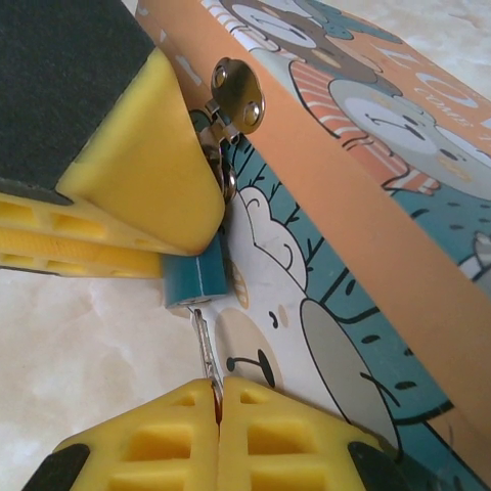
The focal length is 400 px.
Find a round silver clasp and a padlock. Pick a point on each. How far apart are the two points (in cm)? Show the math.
Round silver clasp: at (238, 90), depth ≈ 8.6 cm
Padlock: at (194, 279), depth ≈ 9.5 cm
Gap across the image ≈ 4.2 cm
Depth gap = 9.5 - 8.6 = 0.9 cm
Straight-line distance = √(gap across the image² + depth gap²) = √(4.2² + 0.9²) = 4.3 cm
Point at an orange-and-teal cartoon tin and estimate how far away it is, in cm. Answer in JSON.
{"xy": [375, 235], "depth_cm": 6.3}
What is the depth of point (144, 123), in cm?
7.1
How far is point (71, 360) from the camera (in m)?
0.180
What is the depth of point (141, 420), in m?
0.071
